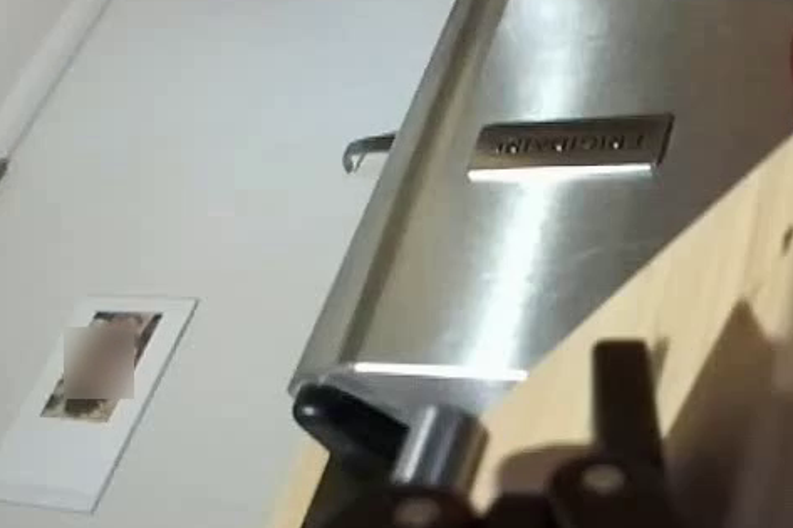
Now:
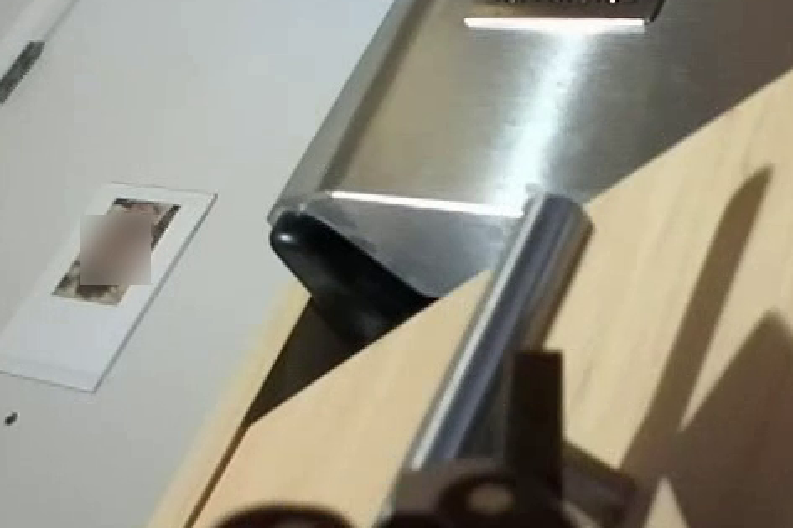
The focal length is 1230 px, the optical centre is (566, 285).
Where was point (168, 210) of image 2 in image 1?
[150, 319]
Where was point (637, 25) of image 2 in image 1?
[645, 171]
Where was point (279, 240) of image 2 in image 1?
[302, 413]
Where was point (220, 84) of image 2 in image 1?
[191, 187]
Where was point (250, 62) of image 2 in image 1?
[220, 162]
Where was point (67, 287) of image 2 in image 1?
[55, 406]
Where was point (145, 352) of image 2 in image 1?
[139, 468]
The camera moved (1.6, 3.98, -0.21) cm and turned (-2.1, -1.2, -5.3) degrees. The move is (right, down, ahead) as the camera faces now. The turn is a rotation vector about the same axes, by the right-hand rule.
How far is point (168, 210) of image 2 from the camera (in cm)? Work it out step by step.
Same point in image 1: (150, 319)
Lens distortion: small
With the camera's turn undone = (150, 319) rotated by (2.1, 1.2, 5.3) degrees = (179, 237)
Disparity in y = 237 - 210 = 27 px
Pixels from centre = 237 - 285 = -48 px
Depth = (focal length * move down - pixels from centre * move ahead) / disparity = (1230 * 3.98 - (-48) * (-0.21)) / 27 = (4895.4 - 10.08) / 27 = 4885.32 / 27 = 180.9 cm
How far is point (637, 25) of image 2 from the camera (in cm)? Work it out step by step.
Same point in image 1: (645, 171)
Lens distortion: small
With the camera's turn undone = (645, 171) rotated by (2.1, 1.2, 5.3) degrees = (684, 134)
Disparity in y = 134 - 25 = 109 px
Pixels from centre = 134 - 285 = -151 px
Depth = (focal length * move down - pixels from centre * move ahead) / disparity = (1230 * 3.98 - (-151) * (-0.21)) / 109 = (4895.4 - 31.71) / 109 = 4863.69 / 109 = 44.6 cm
